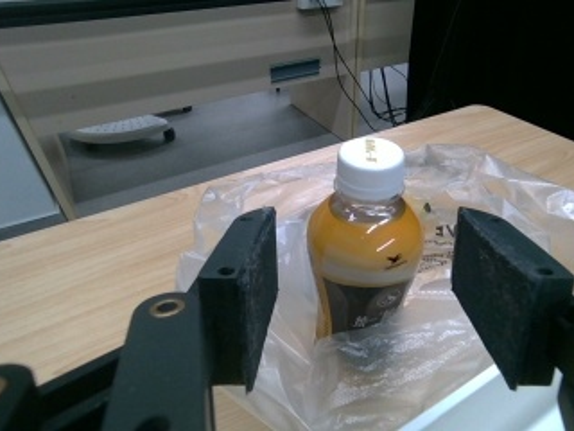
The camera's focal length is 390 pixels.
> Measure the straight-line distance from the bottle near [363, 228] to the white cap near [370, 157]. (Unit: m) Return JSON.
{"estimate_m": 0.032}
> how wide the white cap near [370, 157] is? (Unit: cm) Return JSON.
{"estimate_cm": 2.9}
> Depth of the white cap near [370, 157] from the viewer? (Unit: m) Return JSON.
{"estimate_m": 0.168}
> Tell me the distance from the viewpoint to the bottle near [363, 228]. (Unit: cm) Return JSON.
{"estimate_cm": 17.5}
